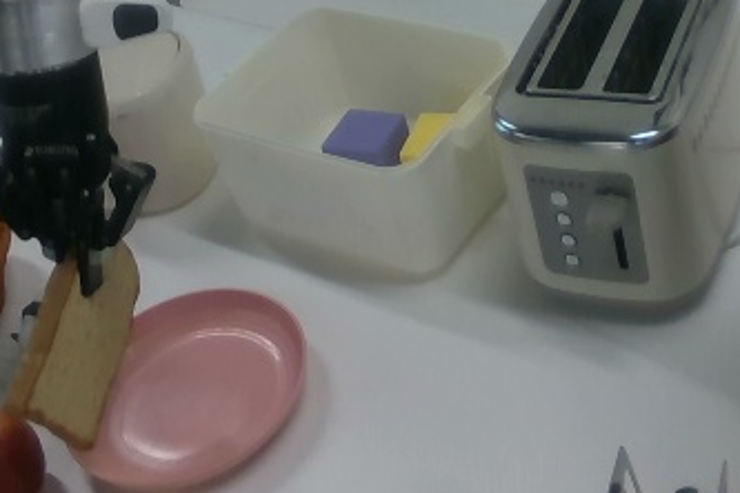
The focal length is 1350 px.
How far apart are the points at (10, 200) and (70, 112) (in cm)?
10.2
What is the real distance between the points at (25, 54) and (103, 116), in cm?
7.9
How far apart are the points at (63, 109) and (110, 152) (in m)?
0.05
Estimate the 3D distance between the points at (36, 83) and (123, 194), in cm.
9.8
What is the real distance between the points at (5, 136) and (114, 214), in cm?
9.1
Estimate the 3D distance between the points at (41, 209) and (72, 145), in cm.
5.6
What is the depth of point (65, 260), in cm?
95.9
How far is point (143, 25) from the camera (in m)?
0.91
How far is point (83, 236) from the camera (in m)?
0.94
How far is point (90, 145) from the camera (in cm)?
91.5
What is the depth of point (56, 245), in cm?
95.2
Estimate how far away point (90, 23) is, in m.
0.89
